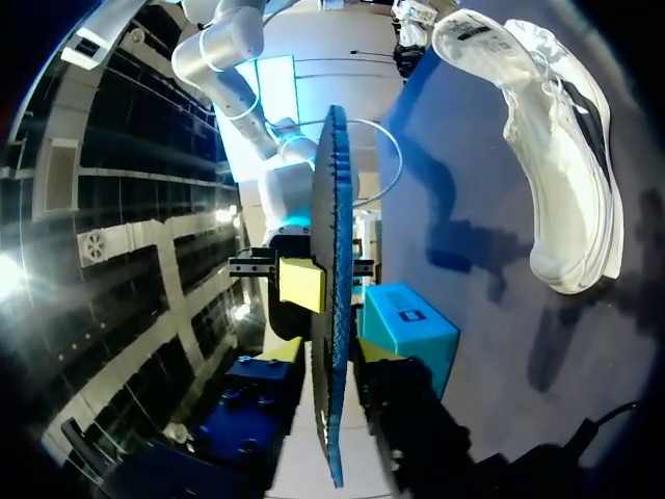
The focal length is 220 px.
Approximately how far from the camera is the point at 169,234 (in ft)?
11.523

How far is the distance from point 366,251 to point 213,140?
17.336 ft

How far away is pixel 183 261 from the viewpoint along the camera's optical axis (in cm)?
388.4

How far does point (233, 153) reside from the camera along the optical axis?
1.573 metres

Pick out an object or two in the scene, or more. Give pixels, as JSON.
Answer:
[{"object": "insole", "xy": [330, 261]}, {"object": "white shoe", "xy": [561, 156]}]

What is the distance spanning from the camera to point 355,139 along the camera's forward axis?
6.381ft

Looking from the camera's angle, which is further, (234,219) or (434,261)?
(234,219)

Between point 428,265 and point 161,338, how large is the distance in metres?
4.502

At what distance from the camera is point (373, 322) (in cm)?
74.7

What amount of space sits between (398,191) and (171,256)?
4442 millimetres

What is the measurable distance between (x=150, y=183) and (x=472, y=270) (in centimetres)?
460.3

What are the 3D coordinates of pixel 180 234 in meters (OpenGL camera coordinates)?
(-3.142, 0.426, -3.808)

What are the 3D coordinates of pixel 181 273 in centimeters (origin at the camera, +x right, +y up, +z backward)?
(-310.7, -39.7, -380.5)

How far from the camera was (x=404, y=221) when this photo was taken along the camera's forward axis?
0.692 meters

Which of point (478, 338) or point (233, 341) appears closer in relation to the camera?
point (478, 338)

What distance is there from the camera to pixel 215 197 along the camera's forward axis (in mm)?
4982

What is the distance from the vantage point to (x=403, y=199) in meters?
0.675

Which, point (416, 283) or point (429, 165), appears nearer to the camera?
point (429, 165)
